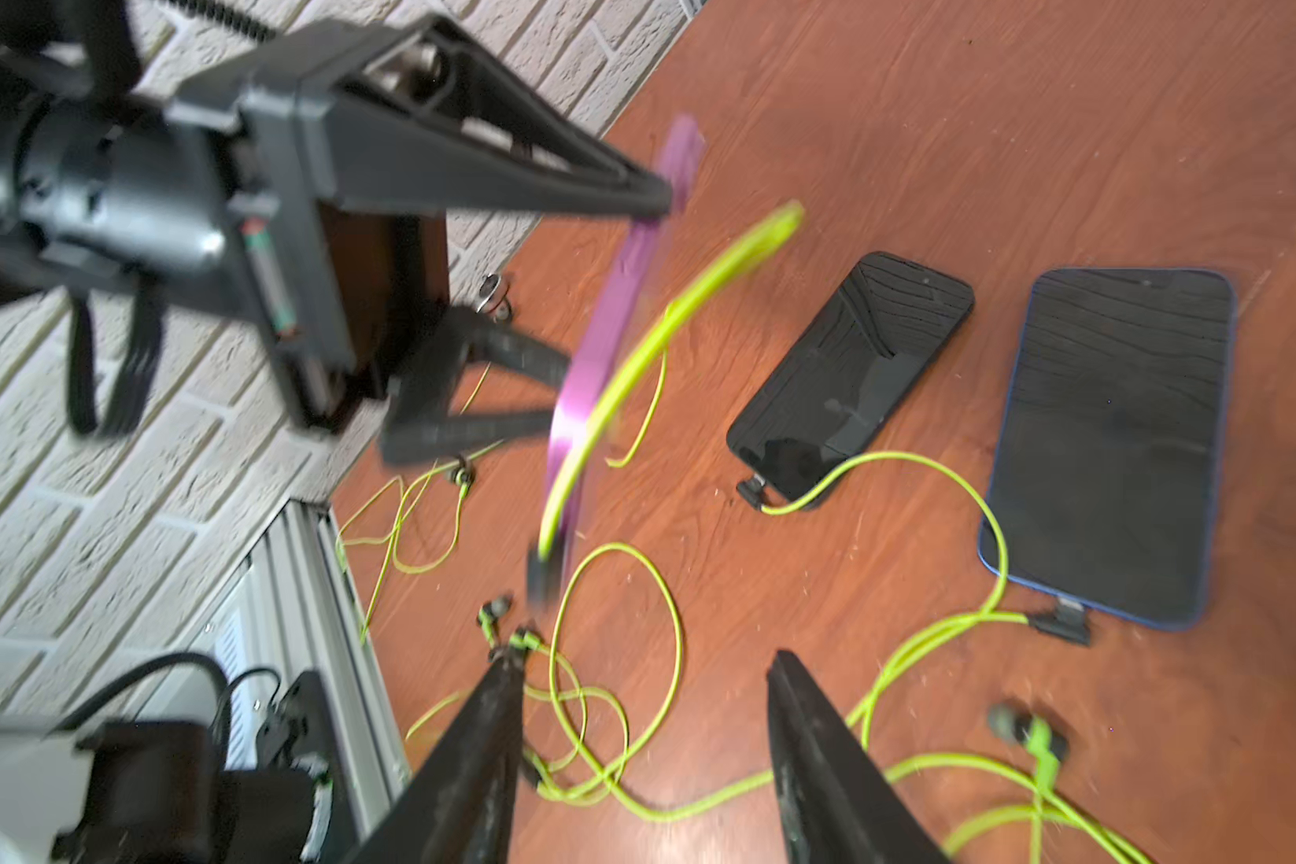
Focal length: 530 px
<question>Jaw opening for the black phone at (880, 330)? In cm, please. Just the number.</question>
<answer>6.7</answer>
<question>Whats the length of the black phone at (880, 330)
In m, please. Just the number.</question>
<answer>0.157</answer>
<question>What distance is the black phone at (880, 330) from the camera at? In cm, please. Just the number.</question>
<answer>29.5</answer>
